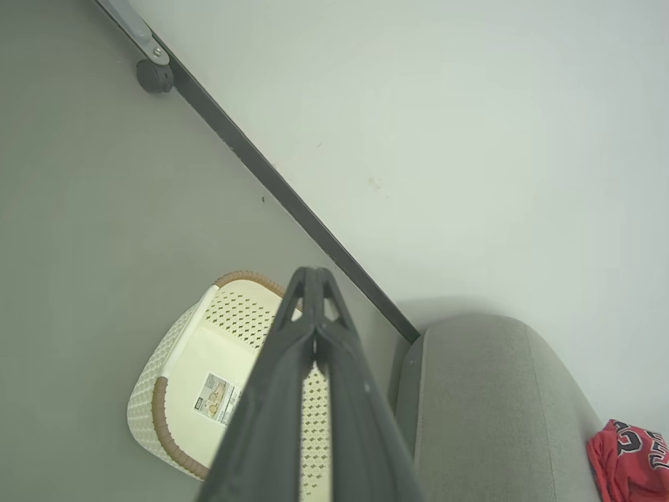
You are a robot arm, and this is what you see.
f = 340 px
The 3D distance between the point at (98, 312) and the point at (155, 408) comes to 0.190 m.
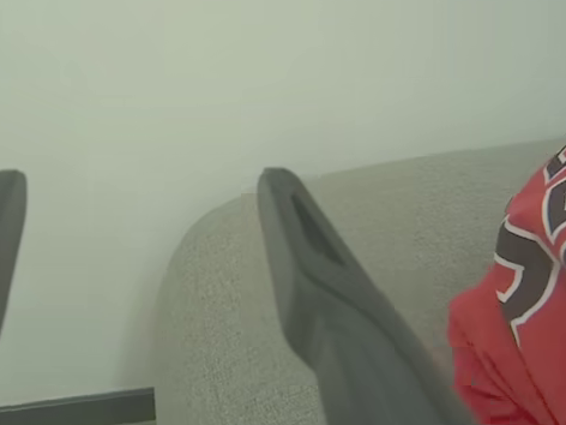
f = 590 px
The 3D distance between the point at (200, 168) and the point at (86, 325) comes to 0.209 m.
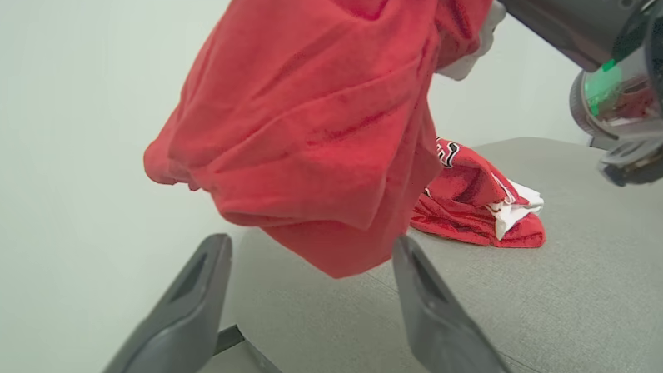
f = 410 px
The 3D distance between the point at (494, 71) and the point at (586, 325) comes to 0.836 m.
